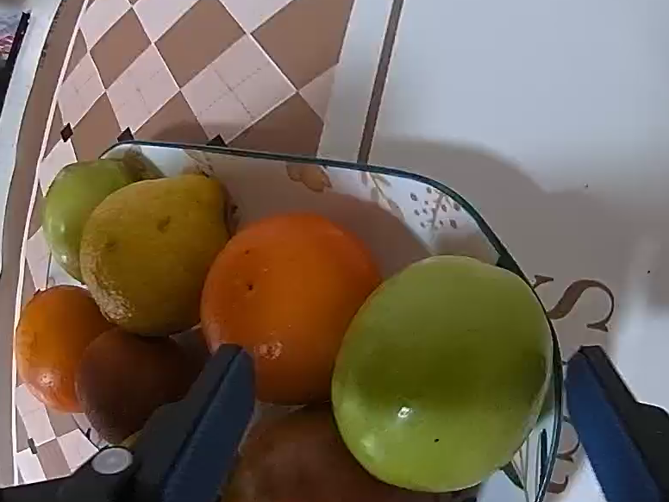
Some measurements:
the smooth green apple at pixel (443,366) span across - 47 mm.
